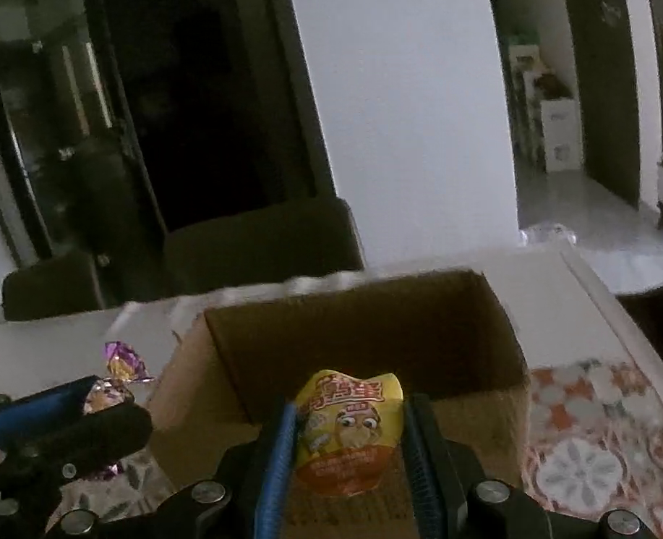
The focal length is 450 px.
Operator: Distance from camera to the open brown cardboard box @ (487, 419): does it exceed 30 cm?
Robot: No.
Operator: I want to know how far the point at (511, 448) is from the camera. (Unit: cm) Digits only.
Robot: 22.0
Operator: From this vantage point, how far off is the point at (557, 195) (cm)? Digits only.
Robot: 281.4
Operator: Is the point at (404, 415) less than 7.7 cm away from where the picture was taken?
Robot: No.
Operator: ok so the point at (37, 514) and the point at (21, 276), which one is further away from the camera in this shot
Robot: point at (21, 276)
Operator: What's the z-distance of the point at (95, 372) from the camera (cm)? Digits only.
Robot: 61.8
